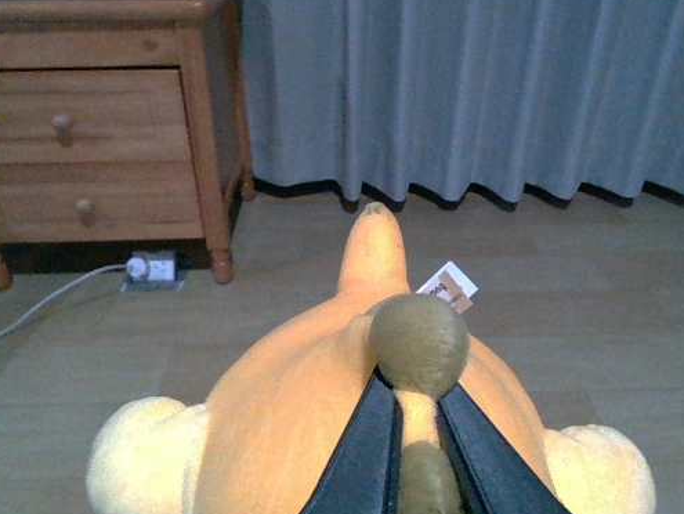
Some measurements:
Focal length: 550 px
For the spot at <154, 91> versus the plush toy near <281, 430>, the deeper object is the spot at <154, 91>.
Given the spot at <29, 212> and the spot at <10, 456>, the farther one from the lens is the spot at <29, 212>.
A straight line from the spot at <29, 212> to the plush toy near <281, 430> would be 953 millimeters long.
Of the spot at <239, 54> and the spot at <207, 72>, the one farther from the camera is the spot at <239, 54>.
The distance from the camera to the spot at <415, 53> is 1130 millimeters.
Relative to the camera, the spot at <633, 300> sits at a depth of 1048 millimeters.
The direct distance between the spot at <10, 456> and the spot at <415, 53> works out to 991 millimeters.
